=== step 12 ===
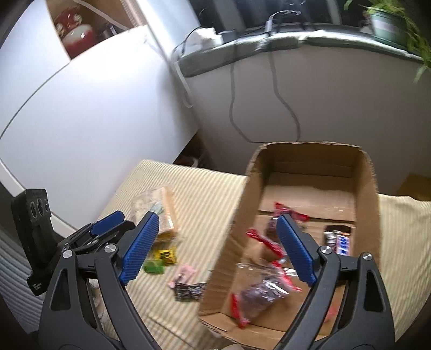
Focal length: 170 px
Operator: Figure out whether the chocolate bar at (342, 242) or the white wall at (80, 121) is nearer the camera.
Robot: the chocolate bar
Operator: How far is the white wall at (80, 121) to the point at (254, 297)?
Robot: 521mm
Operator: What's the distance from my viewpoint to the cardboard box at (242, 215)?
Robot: 201mm
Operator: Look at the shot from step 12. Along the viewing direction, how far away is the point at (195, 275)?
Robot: 205mm
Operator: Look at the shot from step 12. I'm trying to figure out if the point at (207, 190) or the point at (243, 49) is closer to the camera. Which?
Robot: the point at (207, 190)
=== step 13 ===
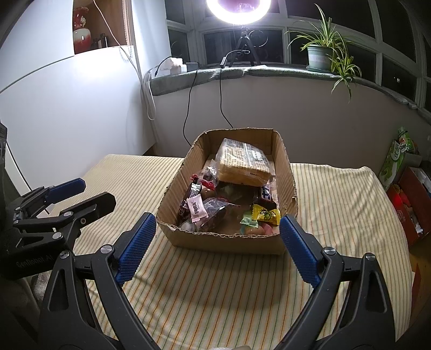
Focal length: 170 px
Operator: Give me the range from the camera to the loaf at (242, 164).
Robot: 238mm
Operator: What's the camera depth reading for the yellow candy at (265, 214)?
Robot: 223mm
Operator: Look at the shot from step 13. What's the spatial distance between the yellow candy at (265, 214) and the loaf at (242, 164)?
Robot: 79mm
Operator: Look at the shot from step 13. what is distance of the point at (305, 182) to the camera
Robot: 290mm
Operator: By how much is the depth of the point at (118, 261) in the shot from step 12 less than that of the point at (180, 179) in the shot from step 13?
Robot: 207mm
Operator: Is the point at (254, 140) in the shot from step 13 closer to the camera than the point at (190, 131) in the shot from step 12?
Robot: yes
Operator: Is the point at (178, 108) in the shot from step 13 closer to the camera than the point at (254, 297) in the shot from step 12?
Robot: no
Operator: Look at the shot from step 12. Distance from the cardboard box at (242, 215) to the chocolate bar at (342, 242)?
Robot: 136mm
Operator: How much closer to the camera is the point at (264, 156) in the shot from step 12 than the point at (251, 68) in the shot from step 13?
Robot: 249mm
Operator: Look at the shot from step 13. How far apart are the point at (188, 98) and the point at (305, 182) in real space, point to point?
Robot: 538mm
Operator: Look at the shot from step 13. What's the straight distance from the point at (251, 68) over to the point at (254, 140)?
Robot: 319mm
